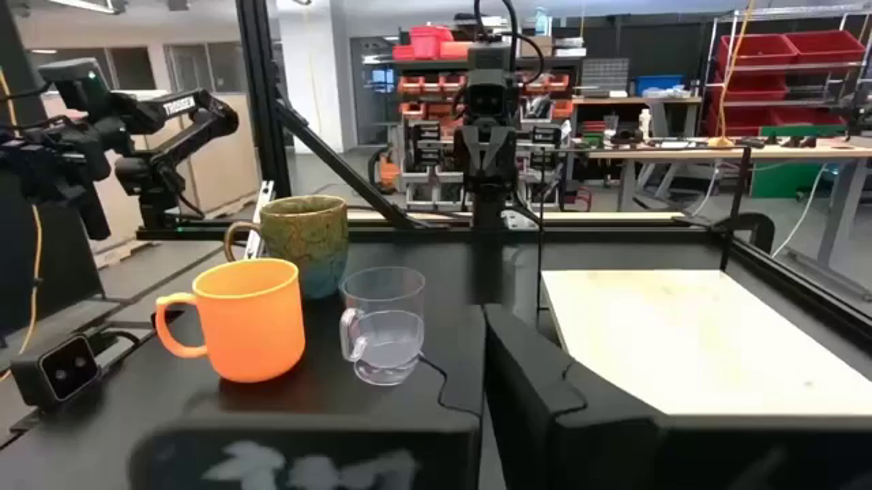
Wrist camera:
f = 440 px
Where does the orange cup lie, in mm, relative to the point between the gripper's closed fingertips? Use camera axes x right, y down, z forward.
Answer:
(-167, 24, 239)
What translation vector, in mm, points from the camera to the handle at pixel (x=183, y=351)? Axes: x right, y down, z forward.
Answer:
(-225, 94, 383)
